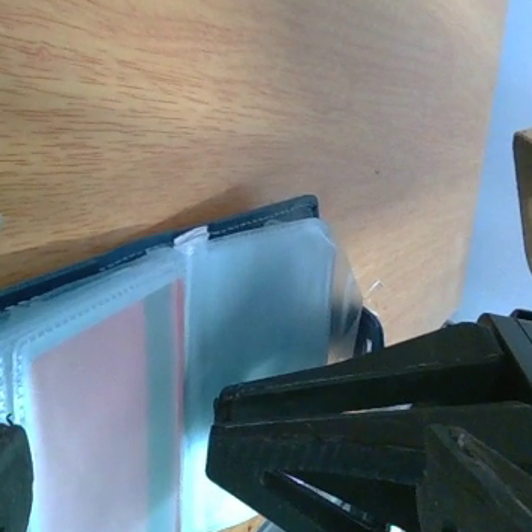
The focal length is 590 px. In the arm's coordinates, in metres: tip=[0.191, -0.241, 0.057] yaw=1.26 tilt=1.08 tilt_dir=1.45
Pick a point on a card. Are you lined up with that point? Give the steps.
Card: pixel (89, 436)
Where the gripper would land if it went straight down: (77, 406)
Gap right in the picture ≈ 0.003 m
Gap up in the picture ≈ -0.009 m
Picture right, in the arm's axes = (cos(yaw), sin(yaw)) = (cos(1.26), sin(1.26)) = (0.306, 0.952)
Picture up, in the arm's axes = (-sin(yaw), cos(yaw)) = (-0.952, 0.306)
Move = gap right × picture right + gap up × picture up = 0.003 × (0.306, 0.952) + (-0.009) × (-0.952, 0.306) = (0.009, 0.000) m
Target = tip + move = (0.191, -0.241) + (0.009, 0.000) = (0.200, -0.241) m
Length of the move = √(0.009² + 0.000²) = 0.009 m
Lined up (within 0.02 m)? 0.009 < 0.02, so yes
